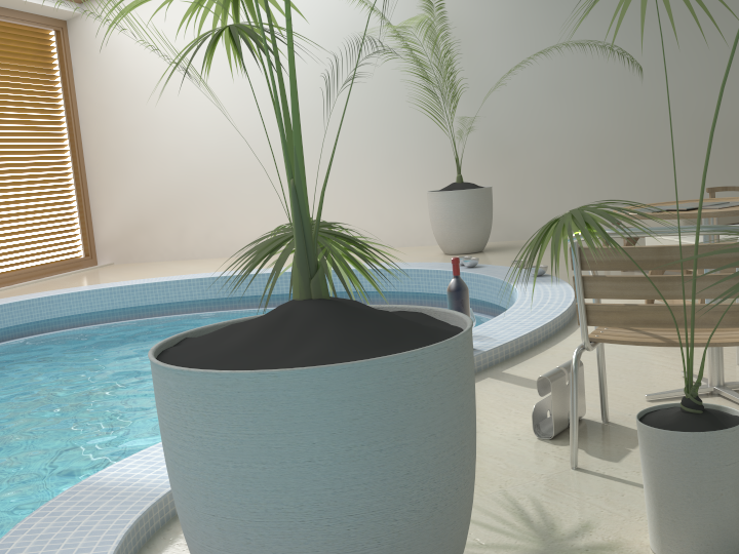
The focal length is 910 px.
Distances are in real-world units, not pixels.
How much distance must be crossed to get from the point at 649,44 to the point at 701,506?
8.14 m

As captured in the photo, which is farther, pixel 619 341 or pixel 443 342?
pixel 619 341

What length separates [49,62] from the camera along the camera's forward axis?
11.3 m

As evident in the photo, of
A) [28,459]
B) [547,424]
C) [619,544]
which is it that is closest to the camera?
[619,544]

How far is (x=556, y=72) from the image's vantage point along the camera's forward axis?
9642mm

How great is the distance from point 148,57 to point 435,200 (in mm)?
4232

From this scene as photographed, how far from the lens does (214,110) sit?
1077 cm

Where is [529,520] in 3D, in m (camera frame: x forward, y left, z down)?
(2.42, -0.43, 0.65)

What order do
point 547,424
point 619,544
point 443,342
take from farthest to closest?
point 547,424 → point 619,544 → point 443,342

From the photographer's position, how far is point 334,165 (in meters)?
10.5

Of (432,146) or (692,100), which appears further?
(432,146)

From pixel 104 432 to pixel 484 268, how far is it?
11.6 feet

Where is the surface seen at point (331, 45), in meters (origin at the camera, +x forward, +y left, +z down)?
(10.28, 0.43, -2.60)

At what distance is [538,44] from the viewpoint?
965 centimetres

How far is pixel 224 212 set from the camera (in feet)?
35.9

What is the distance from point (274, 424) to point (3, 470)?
3.04 m

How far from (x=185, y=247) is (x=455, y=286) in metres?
7.45

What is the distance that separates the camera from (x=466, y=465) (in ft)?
5.78

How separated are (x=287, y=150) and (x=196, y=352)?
45 cm

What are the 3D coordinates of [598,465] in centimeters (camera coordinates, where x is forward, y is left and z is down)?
(280, -71, 58)

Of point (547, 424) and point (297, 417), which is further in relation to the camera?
point (547, 424)

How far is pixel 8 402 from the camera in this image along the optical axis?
547 cm

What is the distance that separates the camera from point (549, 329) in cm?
475
